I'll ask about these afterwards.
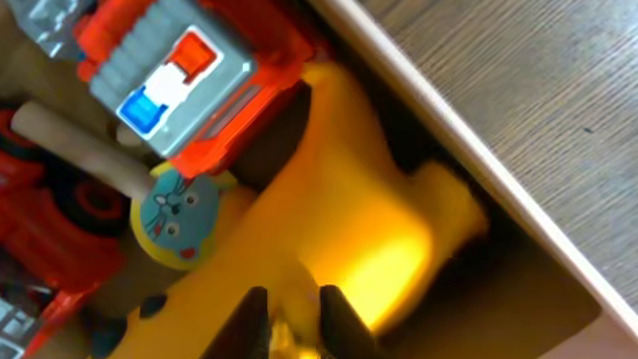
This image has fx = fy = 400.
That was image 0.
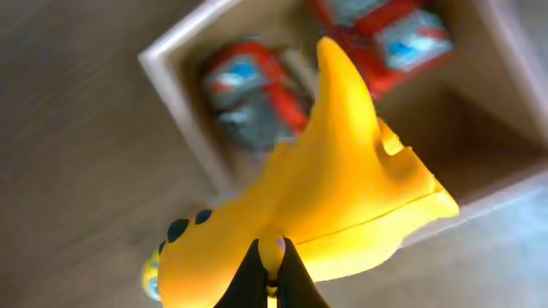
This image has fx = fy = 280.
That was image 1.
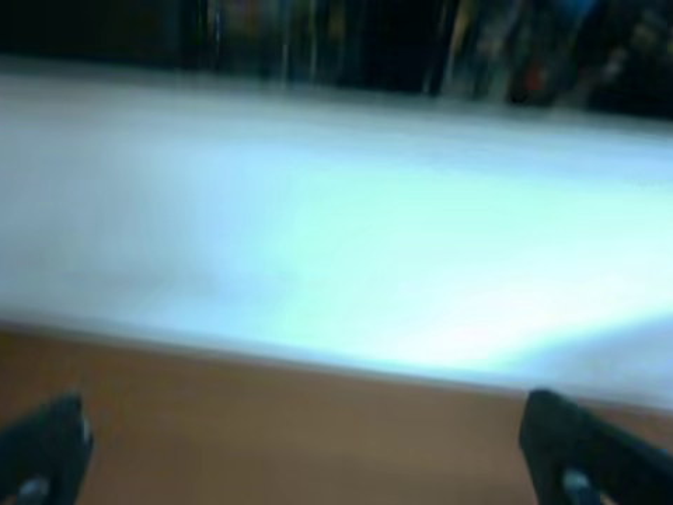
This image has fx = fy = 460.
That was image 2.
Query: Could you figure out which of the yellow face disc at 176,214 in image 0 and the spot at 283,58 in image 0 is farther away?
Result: yellow face disc at 176,214 in image 0
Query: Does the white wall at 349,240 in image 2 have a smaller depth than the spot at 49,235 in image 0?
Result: no
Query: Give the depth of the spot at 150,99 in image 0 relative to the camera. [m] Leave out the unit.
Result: 0.085
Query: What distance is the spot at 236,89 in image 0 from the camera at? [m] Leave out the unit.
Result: 0.090
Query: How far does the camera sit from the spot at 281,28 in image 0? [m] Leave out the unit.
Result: 0.107
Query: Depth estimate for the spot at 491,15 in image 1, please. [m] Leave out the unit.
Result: 0.142
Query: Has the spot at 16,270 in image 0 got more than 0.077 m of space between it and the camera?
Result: yes
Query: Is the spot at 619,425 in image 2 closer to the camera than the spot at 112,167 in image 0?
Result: no
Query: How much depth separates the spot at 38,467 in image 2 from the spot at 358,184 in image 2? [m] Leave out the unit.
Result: 0.431
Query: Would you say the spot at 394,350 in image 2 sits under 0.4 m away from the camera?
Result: no
